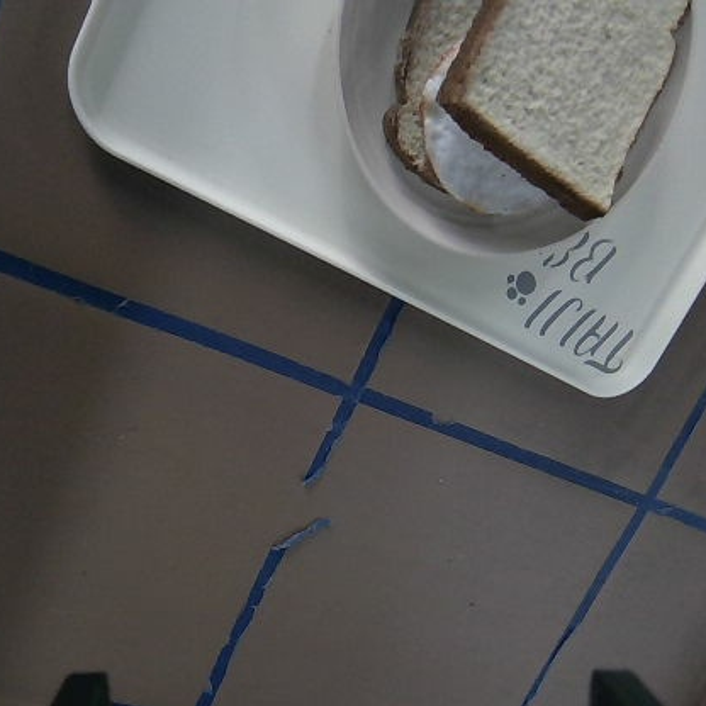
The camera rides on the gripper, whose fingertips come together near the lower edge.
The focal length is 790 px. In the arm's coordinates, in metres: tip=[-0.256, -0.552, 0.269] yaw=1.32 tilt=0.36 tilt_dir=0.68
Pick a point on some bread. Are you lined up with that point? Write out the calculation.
Bread: at (554, 84)
Where the gripper would land: (155, 362)
Gap right in the image ≈ 0.197 m
Gap up in the image ≈ 0.131 m
Image right, in the arm's axes = (cos(yaw), sin(yaw)) = (cos(1.32), sin(1.32)) = (0.248, 0.969)
Image up, in the arm's axes = (-sin(yaw), cos(yaw)) = (-0.969, 0.248)
Move = gap right × image right + gap up × image up = 0.197 × (0.248, 0.969) + 0.131 × (-0.969, 0.248) = (-0.078, 0.223) m
Target = tip + move = (-0.256, -0.552) + (-0.078, 0.223) = (-0.334, -0.329) m
Distance to move = √((-0.078)² + 0.223²) = 0.236 m
Lined up (within 0.02 m)? 0.236 ≥ 0.02, so no
